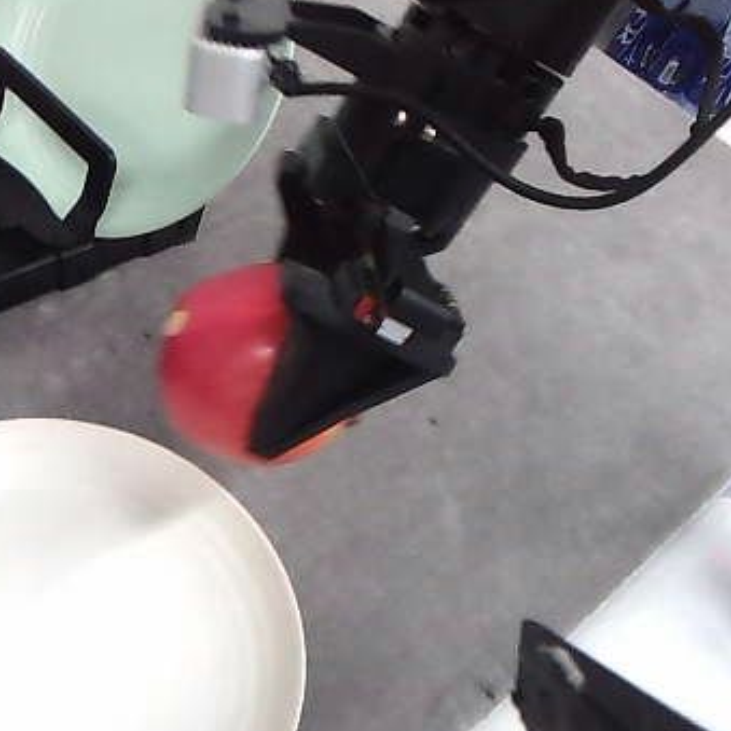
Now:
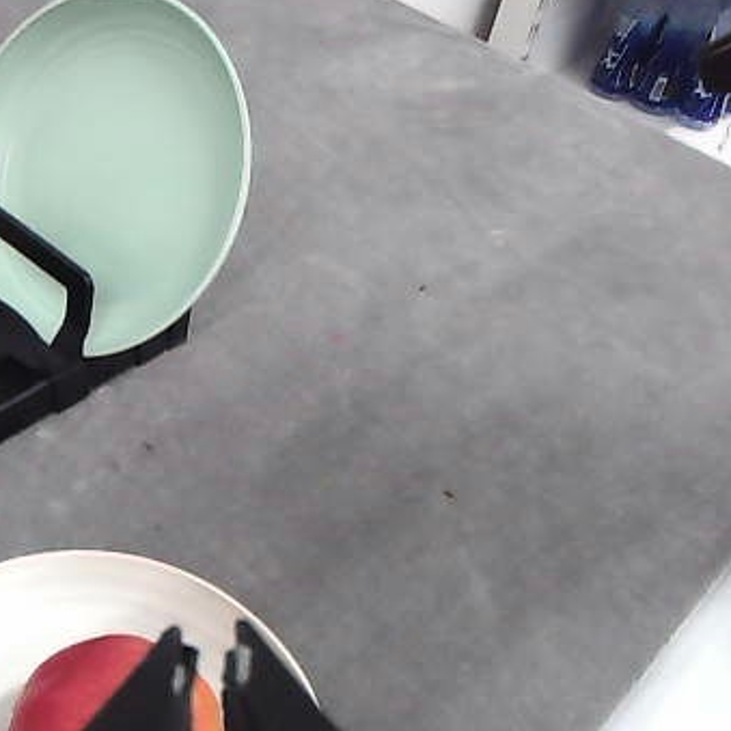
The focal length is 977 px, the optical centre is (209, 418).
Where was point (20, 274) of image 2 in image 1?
[39, 145]
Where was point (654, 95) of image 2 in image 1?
[663, 79]
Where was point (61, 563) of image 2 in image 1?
[56, 432]
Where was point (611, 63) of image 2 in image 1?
[626, 39]
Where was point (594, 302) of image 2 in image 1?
[591, 261]
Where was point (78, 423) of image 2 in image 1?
[81, 304]
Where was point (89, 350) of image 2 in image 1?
[101, 231]
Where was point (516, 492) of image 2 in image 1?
[496, 428]
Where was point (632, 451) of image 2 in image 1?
[610, 406]
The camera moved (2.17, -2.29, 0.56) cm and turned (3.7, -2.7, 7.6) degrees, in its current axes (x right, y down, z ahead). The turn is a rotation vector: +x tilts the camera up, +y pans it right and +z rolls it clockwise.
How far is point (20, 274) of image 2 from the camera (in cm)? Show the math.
Same point in image 1: (39, 145)
Lens distortion: small
With the camera's turn undone = (39, 145) rotated by (-3.7, 2.7, -7.6) degrees = (59, 235)
Disparity in x = 59 - 20 = 39 px
Pixels from centre = 59 - 209 = -150 px
Depth = (focal length * move right - pixels from centre * move ahead) / disparity = (977 * 2.17 - (-150) * 0.56) / 39 = (2120.09 - (-84)) / 39 = 2204.09 / 39 = 56.5 cm
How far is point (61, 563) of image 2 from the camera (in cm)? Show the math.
Same point in image 1: (56, 432)
Lens distortion: small
With the camera's turn undone = (56, 432) rotated by (-3.7, 2.7, -7.6) degrees = (110, 512)
Disparity in y = 512 - 563 = -51 px
Pixels from centre = 512 - 418 = 94 px
Depth = (focal length * move down - pixels from centre * move ahead) / disparity = (977 * (-2.29) - 94 * 0.56) / (-51) = (-2237.33 - 52.64) / (-51) = -2289.97 / (-51) = 44.9 cm
